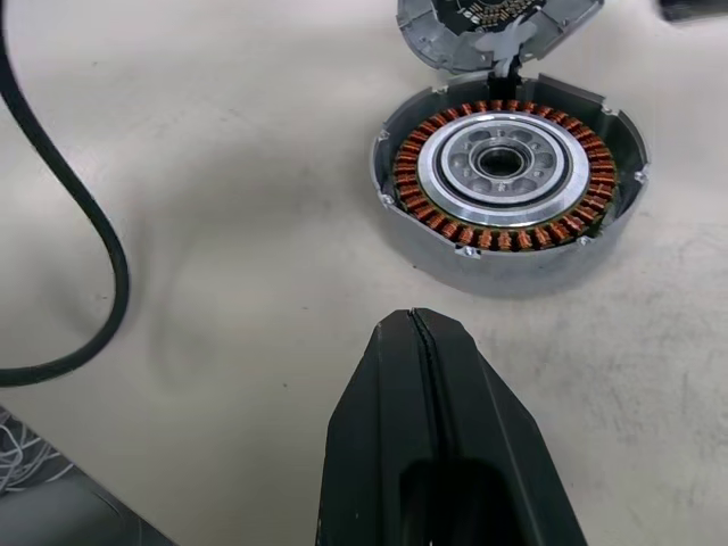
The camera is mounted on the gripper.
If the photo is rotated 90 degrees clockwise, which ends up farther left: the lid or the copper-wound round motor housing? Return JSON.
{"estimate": "the copper-wound round motor housing"}

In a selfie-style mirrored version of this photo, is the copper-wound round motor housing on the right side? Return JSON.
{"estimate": "no"}

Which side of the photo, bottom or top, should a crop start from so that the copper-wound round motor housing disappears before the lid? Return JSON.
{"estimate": "bottom"}

